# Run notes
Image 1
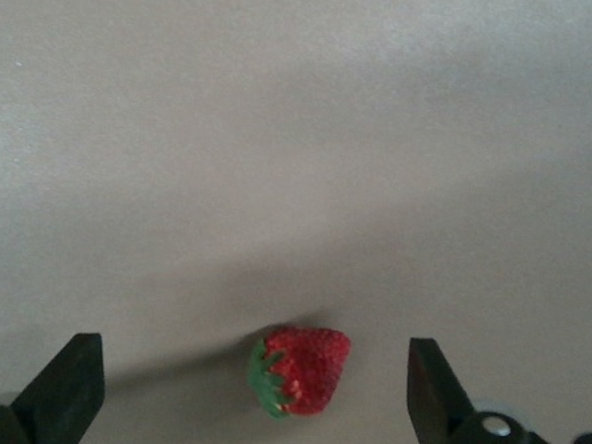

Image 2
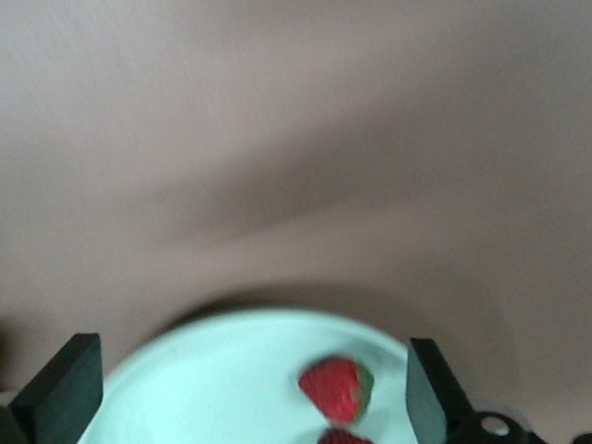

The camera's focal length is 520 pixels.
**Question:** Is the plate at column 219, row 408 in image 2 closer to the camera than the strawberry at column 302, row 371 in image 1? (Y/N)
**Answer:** N.

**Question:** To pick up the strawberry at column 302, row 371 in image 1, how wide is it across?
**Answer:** Approx. 1.3 inches.

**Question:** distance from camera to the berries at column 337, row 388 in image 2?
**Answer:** Approx. 10.2 inches.

